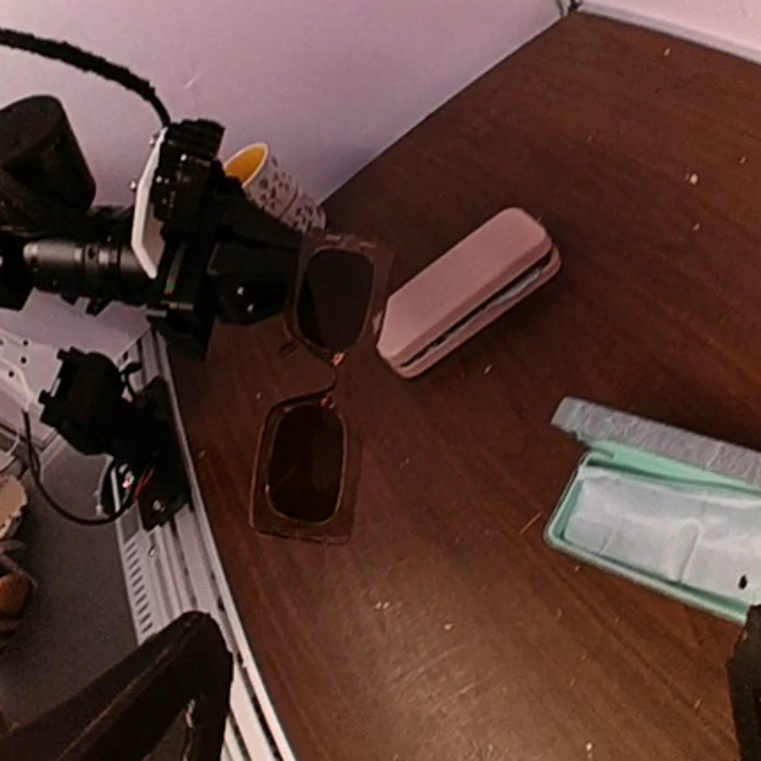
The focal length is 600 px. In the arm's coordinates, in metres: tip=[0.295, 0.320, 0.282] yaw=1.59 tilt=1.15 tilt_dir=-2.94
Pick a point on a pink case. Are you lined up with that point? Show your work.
Pink case: at (509, 256)
Spot straight below the gripper: (665, 708)
Offset right in the image ≈ -0.057 m
Offset up in the image ≈ 0.327 m
Image right, in the arm's axes = (cos(yaw), sin(yaw)) = (cos(1.59), sin(1.59)) = (-0.019, 1.000)
Image up, in the arm's axes = (-sin(yaw), cos(yaw)) = (-1.000, -0.019)
Move = offset right × image right + offset up × image up = -0.057 × (-0.019, 1.000) + 0.327 × (-1.000, -0.019) = (-0.326, -0.063) m
Goal = tip + move = (0.295, 0.320) + (-0.326, -0.063) = (-0.031, 0.257) m
Length of the move = √((-0.326)² + (-0.063)²) = 0.332 m
Lined up (within 0.02 m)? 0.332 ≥ 0.02, so no
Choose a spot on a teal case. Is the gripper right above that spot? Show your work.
Teal case: at (635, 449)
Spot straight below the gripper: (665, 708)
Offset right in the image ≈ 0.013 m, ignoring height (the point only appears left of the landing spot because of the viewpoint)
Offset up in the image ≈ 0.125 m
Image right, in the arm's axes = (cos(yaw), sin(yaw)) = (cos(1.59), sin(1.59)) = (-0.019, 1.000)
Image up, in the arm's axes = (-sin(yaw), cos(yaw)) = (-1.000, -0.019)
Move = offset right × image right + offset up × image up = 0.013 × (-0.019, 1.000) + 0.125 × (-1.000, -0.019) = (-0.125, 0.011) m
Goal = tip + move = (0.295, 0.320) + (-0.125, 0.011) = (0.170, 0.331) m
Length of the move = √((-0.125)² + 0.011²) = 0.125 m
Lined up (within 0.02 m)? 0.125 ≥ 0.02, so no
